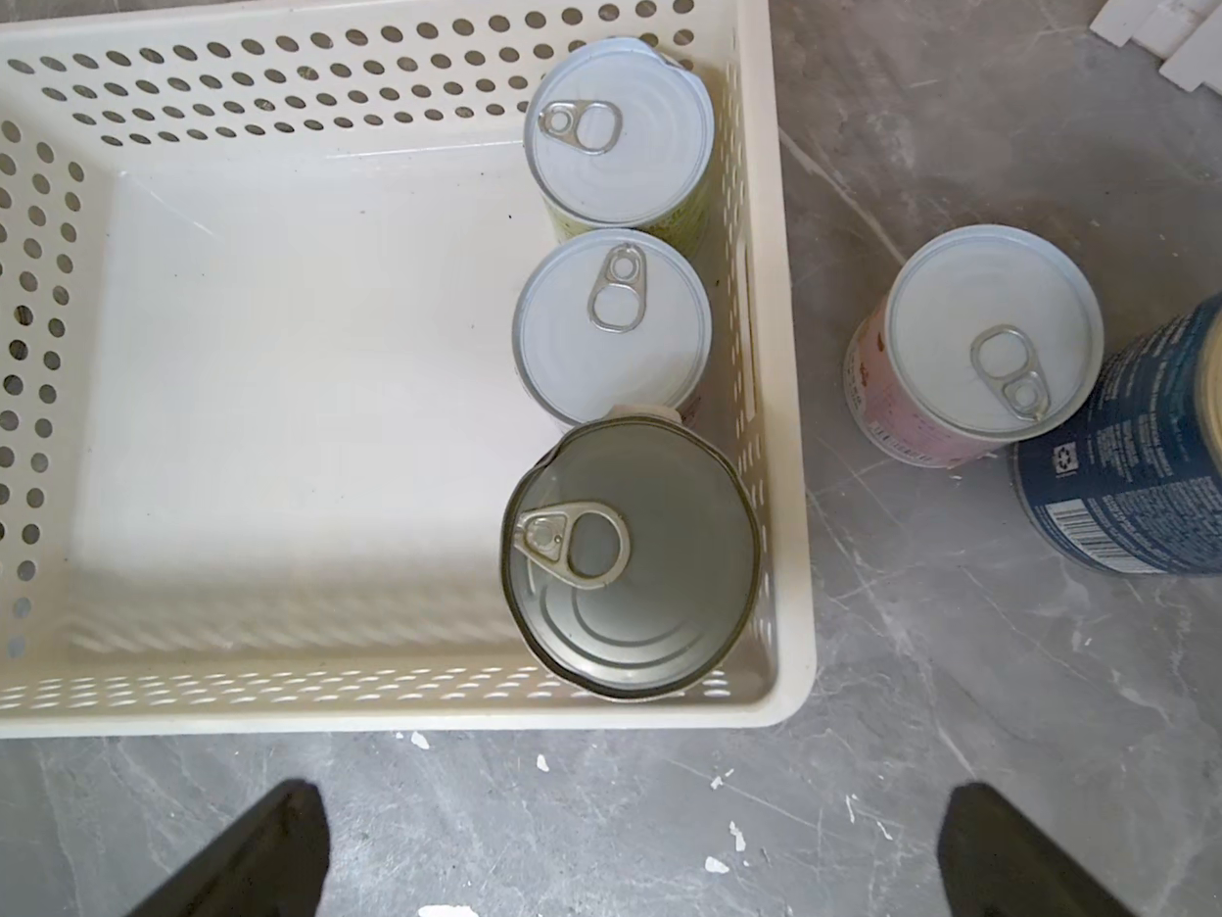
Grasp planning: width of the silver-lidded can at pixel (617, 128)?

roughly 75 millimeters

Camera-to-white perforated basket at pixel (232, 202) range?

roughly 335 millimeters

What is the Euclidean distance between the white perforated basket at pixel (232, 202) and the silver-lidded can at pixel (617, 128)?

roughly 210 millimeters

